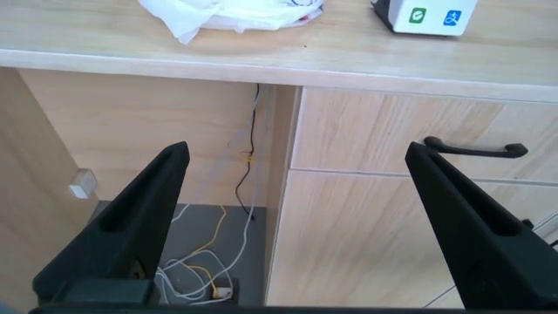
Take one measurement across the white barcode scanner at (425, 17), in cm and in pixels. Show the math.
Physical size ≈ 10.3 cm
Edges: (380, 17), (470, 17)
Size in pixels = 470 - 380 = 90 px
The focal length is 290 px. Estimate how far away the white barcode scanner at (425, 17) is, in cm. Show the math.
Depth = focal length · physical size / size in pixels = 290 · 10.3 / 90 = 33.2 cm
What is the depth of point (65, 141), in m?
1.033
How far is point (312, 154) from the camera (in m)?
0.379
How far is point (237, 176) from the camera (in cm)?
113.9
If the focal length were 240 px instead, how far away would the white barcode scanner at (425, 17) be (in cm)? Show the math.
Depth = focal length · physical size / size in pixels = 240 · 10.3 / 90 = 27.5 cm
